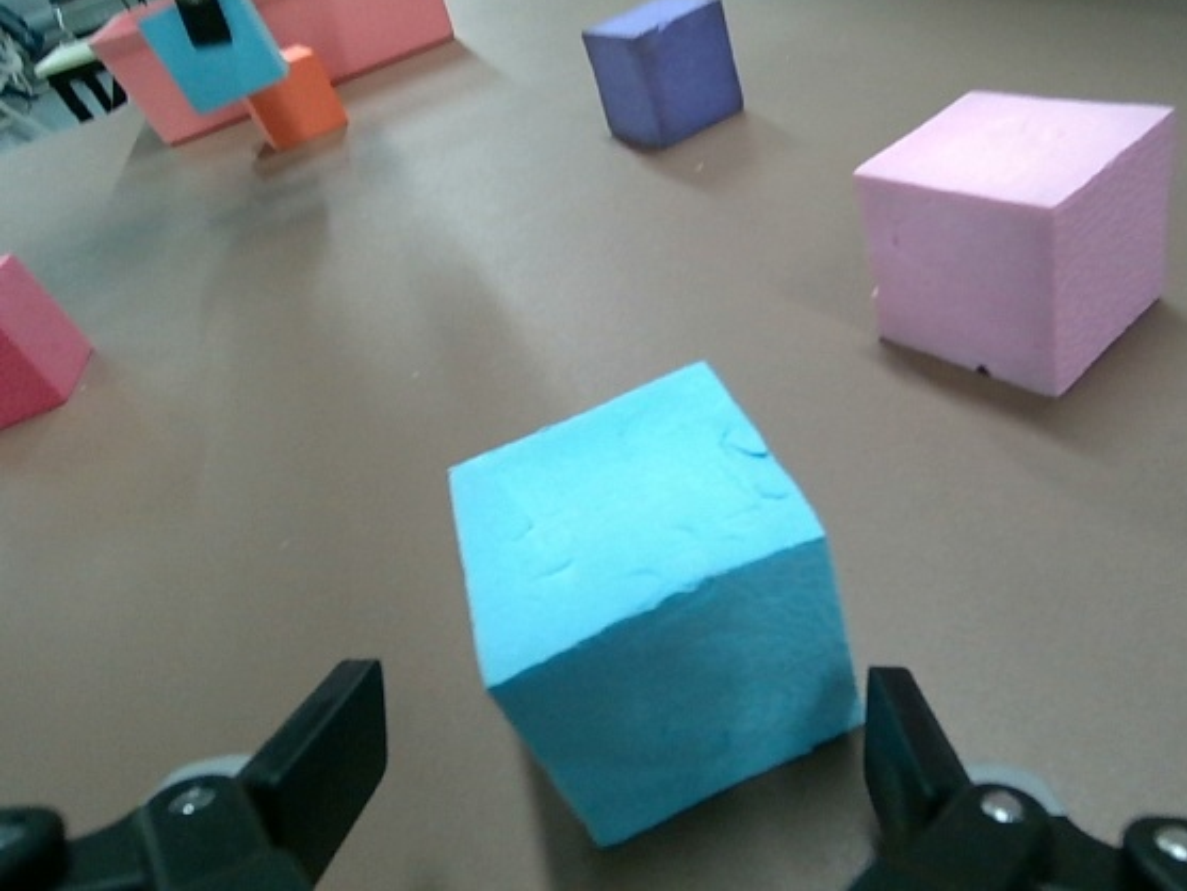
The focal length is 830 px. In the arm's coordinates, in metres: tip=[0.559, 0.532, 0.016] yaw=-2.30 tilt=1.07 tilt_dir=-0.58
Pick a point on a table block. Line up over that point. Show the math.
Table block: pixel (661, 58)
Going straight down, the gripper lands at: (633, 682)
Gap right in the image: about 0.008 m
Gap up in the image: about 0.364 m
Image right, in the arm's axes = (cos(yaw), sin(yaw)) = (cos(-2.30), sin(-2.30)) = (-0.666, -0.746)
Image up, in the arm's axes = (-sin(yaw), cos(yaw)) = (0.746, -0.666)
Move = gap right * image right + gap up * image up = 0.008 * (-0.666, -0.746) + 0.364 * (0.746, -0.666) = (0.266, -0.248) m
Goal = tip + move = (0.559, 0.532) + (0.266, -0.248) = (0.825, 0.284) m
Distance to move = sqrt(0.266^2 + (-0.248)^2) = 0.364 m
Lined up before the move (within 0.02 m)? 0.364 >= 0.02, so no
